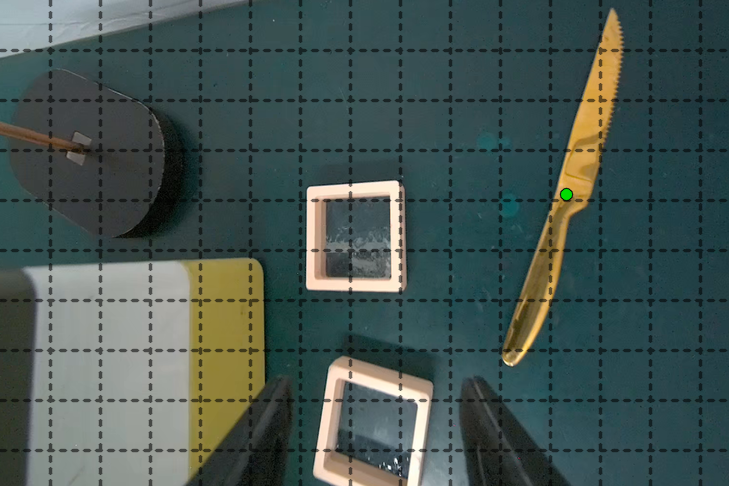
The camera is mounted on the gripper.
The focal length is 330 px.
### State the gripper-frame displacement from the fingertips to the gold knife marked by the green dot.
It needs 12.5 centimetres right, 0.9 centimetres up and 13.2 centimetres forward.

